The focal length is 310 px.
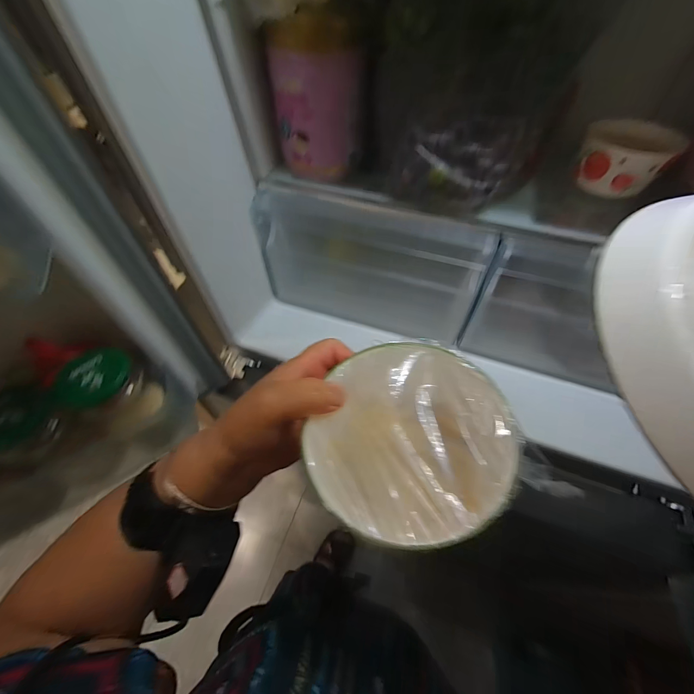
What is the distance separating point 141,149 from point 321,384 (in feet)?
1.072

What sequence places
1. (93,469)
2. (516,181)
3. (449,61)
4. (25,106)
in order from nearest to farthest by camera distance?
(25,106), (449,61), (93,469), (516,181)

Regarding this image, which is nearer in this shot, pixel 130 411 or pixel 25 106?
pixel 25 106

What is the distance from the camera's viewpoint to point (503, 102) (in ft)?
1.102

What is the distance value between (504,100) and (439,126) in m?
0.068

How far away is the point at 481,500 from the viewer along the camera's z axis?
15.1 cm

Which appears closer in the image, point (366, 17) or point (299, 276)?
point (366, 17)

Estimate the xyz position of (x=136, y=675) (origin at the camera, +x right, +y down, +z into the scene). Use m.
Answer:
(-0.127, 0.198, 0.188)

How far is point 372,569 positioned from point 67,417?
3.529 feet

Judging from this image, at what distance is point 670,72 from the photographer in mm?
451

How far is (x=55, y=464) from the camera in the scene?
33.2 cm

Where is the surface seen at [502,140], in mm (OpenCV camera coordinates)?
(178, -235, 355)

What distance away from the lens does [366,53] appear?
394 millimetres

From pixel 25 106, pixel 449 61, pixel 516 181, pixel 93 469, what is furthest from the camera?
pixel 516 181

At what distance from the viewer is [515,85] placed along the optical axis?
0.332m

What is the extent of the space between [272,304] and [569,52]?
0.510 metres

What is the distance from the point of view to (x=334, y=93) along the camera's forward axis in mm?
400

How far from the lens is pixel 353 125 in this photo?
0.431 meters

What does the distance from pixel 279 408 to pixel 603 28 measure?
0.532 m

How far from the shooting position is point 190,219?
1.331ft

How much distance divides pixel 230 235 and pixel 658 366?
0.489 meters

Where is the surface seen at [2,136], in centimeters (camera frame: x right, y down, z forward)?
(-23.5, -14.4, 21.2)
